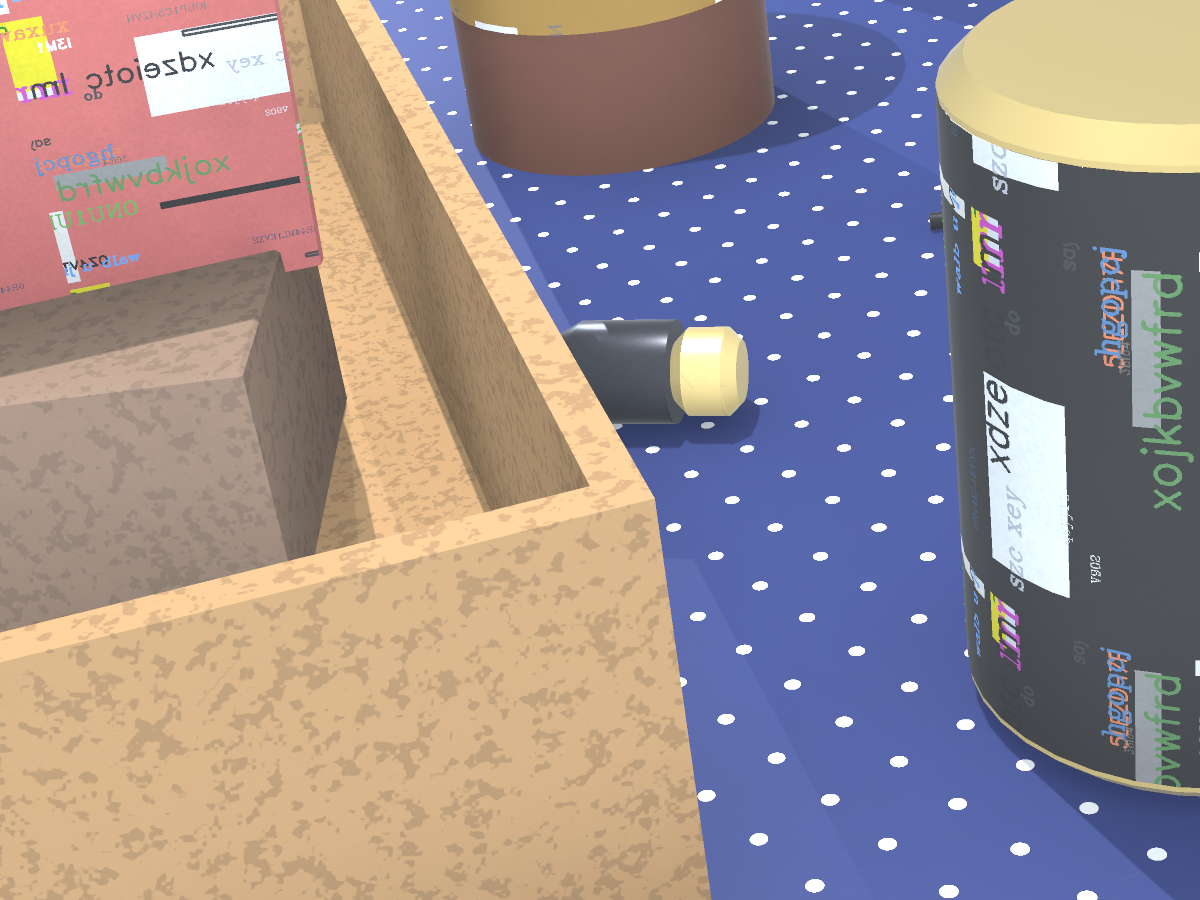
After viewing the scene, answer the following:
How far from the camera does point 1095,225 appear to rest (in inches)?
10.85

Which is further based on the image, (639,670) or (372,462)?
(372,462)

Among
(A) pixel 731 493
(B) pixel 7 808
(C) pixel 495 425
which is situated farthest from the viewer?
(A) pixel 731 493

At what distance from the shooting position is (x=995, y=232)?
290 mm

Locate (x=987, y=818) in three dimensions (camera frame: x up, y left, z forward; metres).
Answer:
(-0.057, -0.060, 0.323)

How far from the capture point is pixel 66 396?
36.8 centimetres

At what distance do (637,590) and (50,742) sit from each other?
7.8 centimetres

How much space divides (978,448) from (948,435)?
11.1 centimetres

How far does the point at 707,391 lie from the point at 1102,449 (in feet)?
0.482

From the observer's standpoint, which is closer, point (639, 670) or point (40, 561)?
point (639, 670)

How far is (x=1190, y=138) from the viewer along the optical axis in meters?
0.267

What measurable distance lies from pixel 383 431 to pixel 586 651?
0.588 feet

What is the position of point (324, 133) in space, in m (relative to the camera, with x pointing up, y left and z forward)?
(0.093, 0.081, 0.618)

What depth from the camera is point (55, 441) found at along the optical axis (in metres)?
0.372

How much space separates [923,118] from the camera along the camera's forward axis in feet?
1.883

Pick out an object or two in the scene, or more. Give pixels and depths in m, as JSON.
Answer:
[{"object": "plug", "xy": [660, 368], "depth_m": 0.430}]

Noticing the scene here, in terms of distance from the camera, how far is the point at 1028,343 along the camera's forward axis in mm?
293

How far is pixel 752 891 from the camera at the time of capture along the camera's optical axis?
0.316 meters
